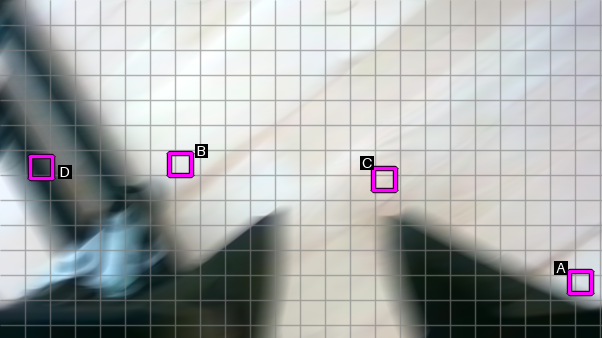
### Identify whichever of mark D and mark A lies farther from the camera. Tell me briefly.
Mark D, I'd say.

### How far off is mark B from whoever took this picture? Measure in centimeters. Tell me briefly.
About 30.4 cm from the camera.

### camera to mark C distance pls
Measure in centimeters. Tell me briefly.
26.5 cm, roughly.

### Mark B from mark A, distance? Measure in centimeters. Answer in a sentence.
They're about 29.7 cm apart.

